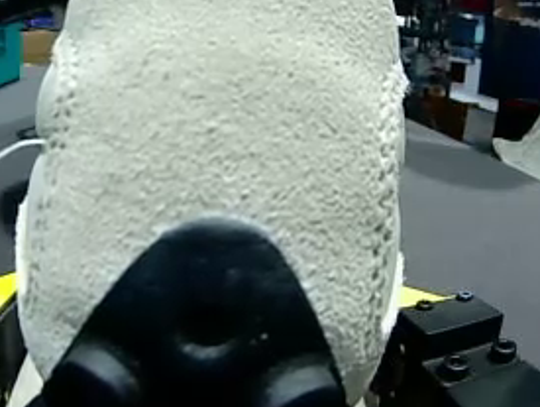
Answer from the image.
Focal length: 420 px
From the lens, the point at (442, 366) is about 7 centimeters away.
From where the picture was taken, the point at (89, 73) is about 6 centimeters away.
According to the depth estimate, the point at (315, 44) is 6 centimeters from the camera.
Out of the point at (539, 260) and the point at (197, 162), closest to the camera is the point at (197, 162).
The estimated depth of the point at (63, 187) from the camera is 6 centimeters.
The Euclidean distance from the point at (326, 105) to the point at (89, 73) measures 4 centimeters.
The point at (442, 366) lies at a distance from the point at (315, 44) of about 6 centimeters.
